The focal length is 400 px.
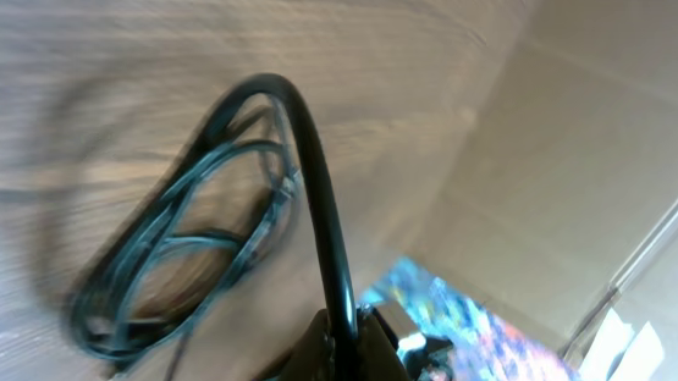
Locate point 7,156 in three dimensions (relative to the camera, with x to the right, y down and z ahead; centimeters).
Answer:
(-11.5, -1.2, 14.0)

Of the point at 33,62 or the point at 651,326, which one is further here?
the point at 651,326

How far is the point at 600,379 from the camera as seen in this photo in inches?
36.16

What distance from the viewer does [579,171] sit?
0.840 meters

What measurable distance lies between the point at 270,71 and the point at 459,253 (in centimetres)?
90.4

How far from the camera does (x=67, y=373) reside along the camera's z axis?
0.222m

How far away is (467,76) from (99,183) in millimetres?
561

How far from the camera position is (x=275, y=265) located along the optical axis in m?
0.379

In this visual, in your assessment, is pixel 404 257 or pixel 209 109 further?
pixel 404 257

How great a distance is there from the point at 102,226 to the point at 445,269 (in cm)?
97.7

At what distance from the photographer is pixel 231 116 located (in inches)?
8.62

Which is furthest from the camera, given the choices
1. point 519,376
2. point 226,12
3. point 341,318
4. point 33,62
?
point 519,376

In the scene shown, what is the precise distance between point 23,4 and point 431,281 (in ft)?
3.578

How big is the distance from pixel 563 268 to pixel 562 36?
0.513 m

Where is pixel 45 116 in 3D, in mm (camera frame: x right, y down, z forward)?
(-105, -26, 143)

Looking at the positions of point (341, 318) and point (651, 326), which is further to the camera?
point (651, 326)

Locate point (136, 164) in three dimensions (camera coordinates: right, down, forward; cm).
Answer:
(-9.4, -1.2, 18.6)

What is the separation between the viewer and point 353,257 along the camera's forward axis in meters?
0.612

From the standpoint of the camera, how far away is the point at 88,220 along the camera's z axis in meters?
0.181

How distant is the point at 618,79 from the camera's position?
77.0 centimetres

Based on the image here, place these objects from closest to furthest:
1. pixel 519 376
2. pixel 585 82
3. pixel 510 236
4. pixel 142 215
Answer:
pixel 142 215, pixel 585 82, pixel 510 236, pixel 519 376

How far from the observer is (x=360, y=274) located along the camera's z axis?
0.719 metres

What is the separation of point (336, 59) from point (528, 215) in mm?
792
